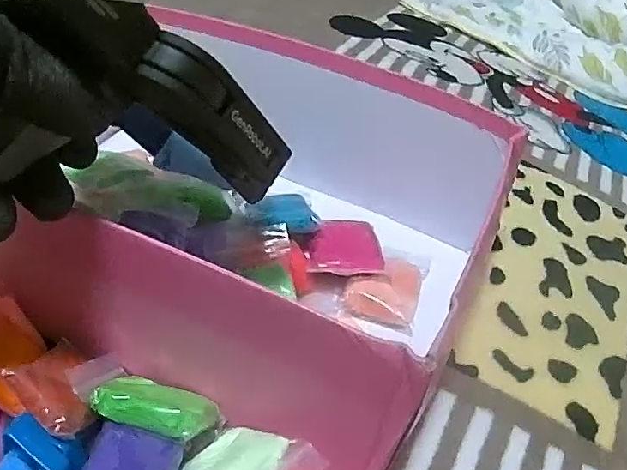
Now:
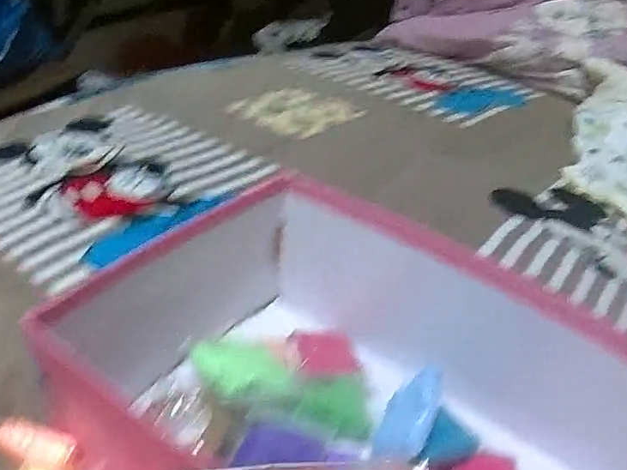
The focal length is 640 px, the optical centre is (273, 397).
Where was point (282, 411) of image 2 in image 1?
[147, 204]
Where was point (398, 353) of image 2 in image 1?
hidden
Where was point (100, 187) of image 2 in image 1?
out of view
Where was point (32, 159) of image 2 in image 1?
out of view
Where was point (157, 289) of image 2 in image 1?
hidden
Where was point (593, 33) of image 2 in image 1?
out of view
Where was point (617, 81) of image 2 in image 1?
out of view
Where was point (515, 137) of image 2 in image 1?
out of view
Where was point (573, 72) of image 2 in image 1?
out of view
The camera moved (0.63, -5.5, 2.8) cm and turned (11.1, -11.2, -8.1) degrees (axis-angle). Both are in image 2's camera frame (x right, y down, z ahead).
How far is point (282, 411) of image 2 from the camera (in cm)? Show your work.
Match in image 1: (147, 204)
Lens distortion: too large to triangulate
Estimated depth ~ 34.5 cm
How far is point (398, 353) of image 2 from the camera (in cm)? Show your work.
Match in image 1: hidden, so can't triangulate
Estimated depth ~ 41.5 cm
